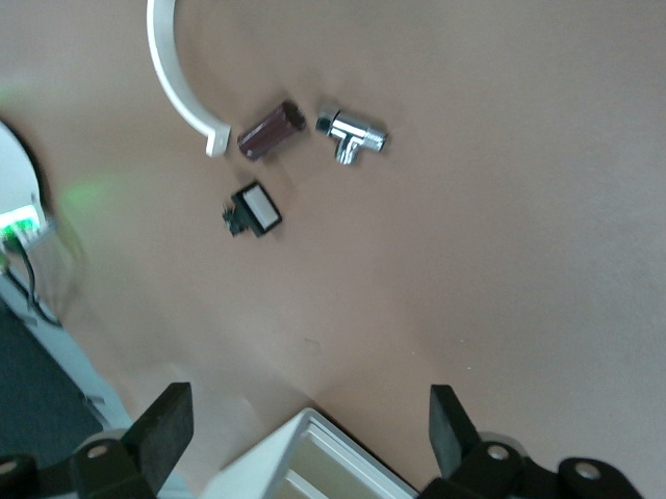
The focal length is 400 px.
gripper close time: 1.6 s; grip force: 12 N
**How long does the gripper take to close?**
The gripper takes 1.6 s to close.

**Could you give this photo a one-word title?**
Scattered

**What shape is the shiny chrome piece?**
Like a letter T

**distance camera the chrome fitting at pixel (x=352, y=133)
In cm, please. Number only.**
33.2

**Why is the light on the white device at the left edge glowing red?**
The light on that device is actually glowing green, not red.

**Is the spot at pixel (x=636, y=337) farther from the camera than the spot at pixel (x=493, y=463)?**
yes

